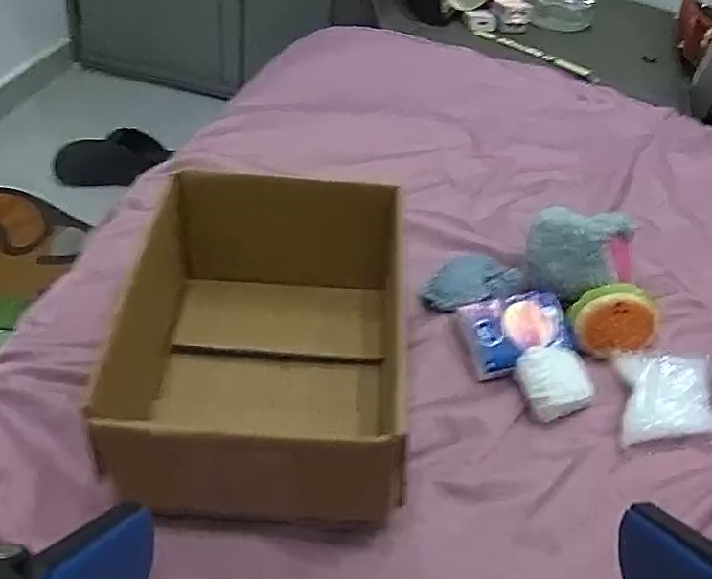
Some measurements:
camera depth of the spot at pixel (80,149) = 132.1 cm.
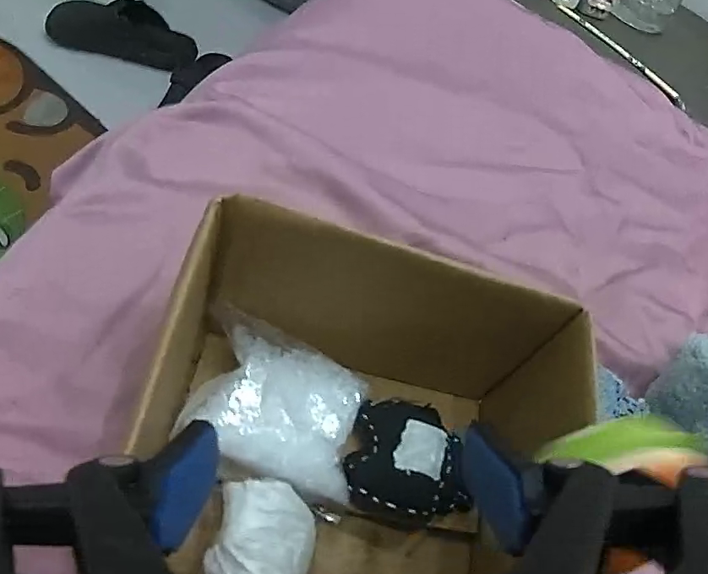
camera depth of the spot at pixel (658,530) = 8.7 cm.
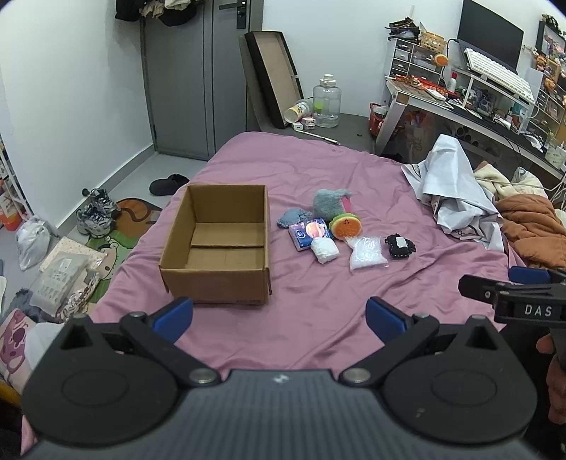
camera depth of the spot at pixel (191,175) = 147.7 cm.
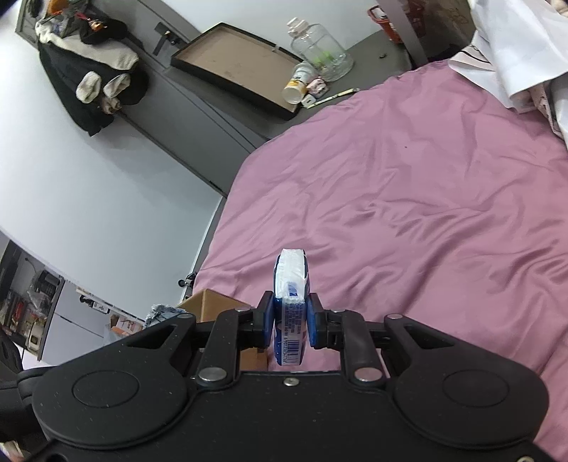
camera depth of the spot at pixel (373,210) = 30.1 cm.
